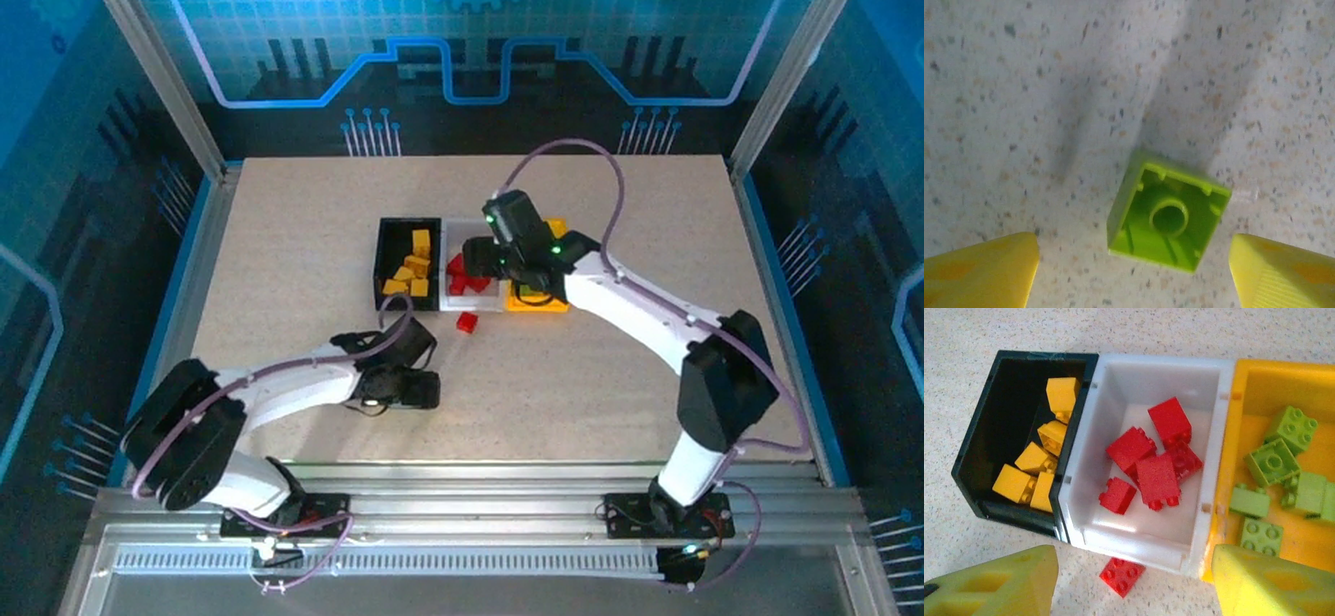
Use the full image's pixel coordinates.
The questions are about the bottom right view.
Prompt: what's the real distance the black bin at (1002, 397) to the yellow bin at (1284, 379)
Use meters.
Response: 0.272m

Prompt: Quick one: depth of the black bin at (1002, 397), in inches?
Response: 10.7in

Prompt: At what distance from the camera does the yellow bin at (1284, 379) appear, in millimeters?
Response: 194mm

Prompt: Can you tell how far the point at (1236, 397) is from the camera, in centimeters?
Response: 19.3cm

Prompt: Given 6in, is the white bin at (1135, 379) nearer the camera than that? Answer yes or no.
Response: No

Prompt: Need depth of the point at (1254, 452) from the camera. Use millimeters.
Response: 217mm

